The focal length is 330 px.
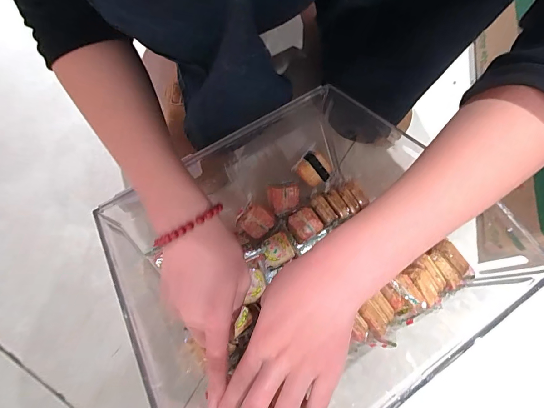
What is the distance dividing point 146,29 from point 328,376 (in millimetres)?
276

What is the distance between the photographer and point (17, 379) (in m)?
0.40

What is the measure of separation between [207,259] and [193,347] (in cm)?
11.9

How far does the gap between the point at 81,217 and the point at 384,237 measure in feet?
1.37

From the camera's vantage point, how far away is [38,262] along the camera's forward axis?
44.3cm

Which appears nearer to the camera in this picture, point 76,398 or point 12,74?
point 76,398

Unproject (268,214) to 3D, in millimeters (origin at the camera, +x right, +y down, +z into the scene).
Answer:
(-5, 14, 443)

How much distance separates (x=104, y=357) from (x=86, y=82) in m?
0.32

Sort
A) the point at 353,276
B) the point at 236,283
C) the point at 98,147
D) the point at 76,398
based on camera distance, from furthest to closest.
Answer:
the point at 98,147 → the point at 76,398 → the point at 236,283 → the point at 353,276

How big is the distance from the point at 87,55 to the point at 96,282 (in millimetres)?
294

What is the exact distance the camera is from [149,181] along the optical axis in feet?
0.97

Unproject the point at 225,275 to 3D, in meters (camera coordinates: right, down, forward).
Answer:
(-0.041, 0.063, 0.290)

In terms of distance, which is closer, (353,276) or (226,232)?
(353,276)

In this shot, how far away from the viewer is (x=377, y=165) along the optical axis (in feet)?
1.63

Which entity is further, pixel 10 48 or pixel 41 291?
pixel 10 48

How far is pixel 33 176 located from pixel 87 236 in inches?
4.86

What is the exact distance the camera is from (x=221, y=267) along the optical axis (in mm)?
292

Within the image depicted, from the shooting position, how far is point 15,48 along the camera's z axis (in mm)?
550

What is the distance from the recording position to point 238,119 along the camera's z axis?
36.3cm

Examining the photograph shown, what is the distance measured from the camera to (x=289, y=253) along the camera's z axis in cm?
43.2

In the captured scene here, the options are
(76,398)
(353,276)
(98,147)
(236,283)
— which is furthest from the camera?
(98,147)

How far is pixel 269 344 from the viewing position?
26.5 centimetres

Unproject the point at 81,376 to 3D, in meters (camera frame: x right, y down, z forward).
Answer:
(-0.231, 0.209, 0.403)
